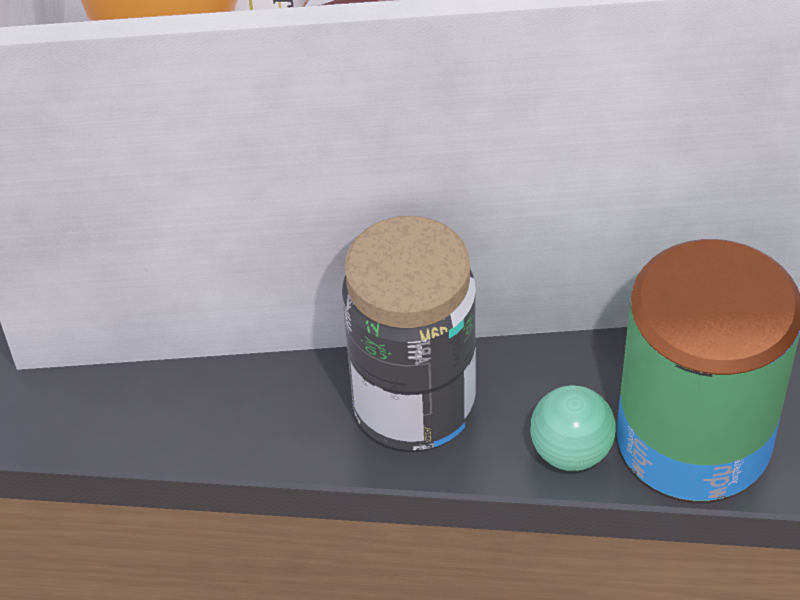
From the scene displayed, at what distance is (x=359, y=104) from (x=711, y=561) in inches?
48.53

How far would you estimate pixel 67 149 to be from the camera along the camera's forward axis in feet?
2.557

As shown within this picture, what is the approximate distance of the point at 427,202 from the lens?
821 mm

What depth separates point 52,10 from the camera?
1017 millimetres

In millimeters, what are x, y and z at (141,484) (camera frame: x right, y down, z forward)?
(-124, 89, 865)

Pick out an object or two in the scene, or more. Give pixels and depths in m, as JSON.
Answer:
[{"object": "ball", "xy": [572, 428], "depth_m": 0.825}]

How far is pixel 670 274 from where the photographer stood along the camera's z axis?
0.785 metres

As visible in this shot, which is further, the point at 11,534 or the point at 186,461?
the point at 11,534

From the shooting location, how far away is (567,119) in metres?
0.784

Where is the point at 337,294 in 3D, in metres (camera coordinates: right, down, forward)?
(-0.030, -0.003, 0.870)

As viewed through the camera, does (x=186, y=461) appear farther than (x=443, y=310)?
Yes

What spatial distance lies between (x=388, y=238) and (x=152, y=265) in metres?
0.120

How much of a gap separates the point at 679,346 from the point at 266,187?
19.7cm

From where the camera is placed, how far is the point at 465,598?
1.879 m

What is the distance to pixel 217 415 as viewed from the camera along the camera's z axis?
88.0 centimetres

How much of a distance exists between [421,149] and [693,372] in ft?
0.505

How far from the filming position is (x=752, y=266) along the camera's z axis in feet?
2.578

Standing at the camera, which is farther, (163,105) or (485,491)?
(485,491)
